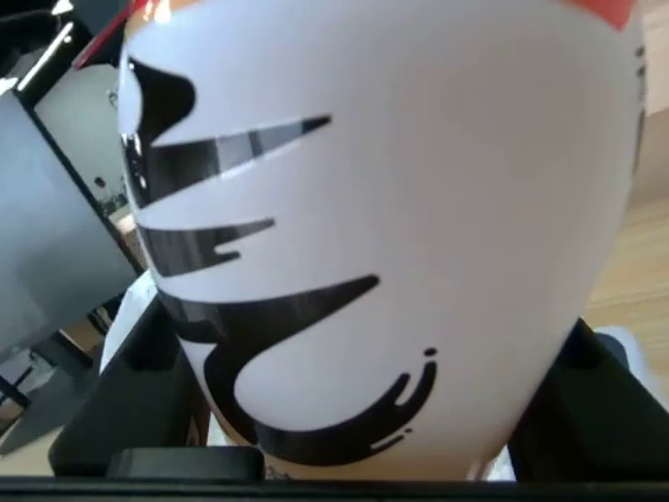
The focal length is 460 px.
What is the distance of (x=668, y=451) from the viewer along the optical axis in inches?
2.67

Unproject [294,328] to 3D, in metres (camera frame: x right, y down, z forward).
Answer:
(-0.005, 0.011, 0.063)

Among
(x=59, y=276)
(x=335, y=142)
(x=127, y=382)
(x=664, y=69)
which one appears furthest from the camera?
(x=59, y=276)

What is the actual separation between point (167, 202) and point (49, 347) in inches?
32.37

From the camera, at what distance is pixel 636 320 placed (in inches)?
11.52

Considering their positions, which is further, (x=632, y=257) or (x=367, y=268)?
(x=632, y=257)

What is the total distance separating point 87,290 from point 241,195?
69.9cm

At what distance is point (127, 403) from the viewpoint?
0.07m

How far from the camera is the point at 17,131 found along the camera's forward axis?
0.57 meters

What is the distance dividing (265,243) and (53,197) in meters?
0.69

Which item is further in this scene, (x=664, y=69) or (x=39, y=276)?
(x=39, y=276)

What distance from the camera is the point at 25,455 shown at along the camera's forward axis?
679 millimetres

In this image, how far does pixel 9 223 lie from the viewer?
0.64 meters

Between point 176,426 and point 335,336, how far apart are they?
0.100ft

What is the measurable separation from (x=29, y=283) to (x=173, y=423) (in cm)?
74.6

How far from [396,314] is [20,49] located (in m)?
4.35

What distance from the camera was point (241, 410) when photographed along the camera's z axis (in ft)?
0.25

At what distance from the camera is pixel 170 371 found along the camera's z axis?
0.08 metres

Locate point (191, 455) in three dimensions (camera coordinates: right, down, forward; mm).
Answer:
(-20, 28, 62)

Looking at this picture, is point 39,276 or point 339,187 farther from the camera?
point 39,276

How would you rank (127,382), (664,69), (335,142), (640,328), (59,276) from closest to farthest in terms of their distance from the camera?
1. (335,142)
2. (127,382)
3. (640,328)
4. (664,69)
5. (59,276)

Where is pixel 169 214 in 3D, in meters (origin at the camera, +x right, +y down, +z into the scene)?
(-0.022, -0.005, 0.060)

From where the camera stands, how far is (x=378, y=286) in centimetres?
5.9
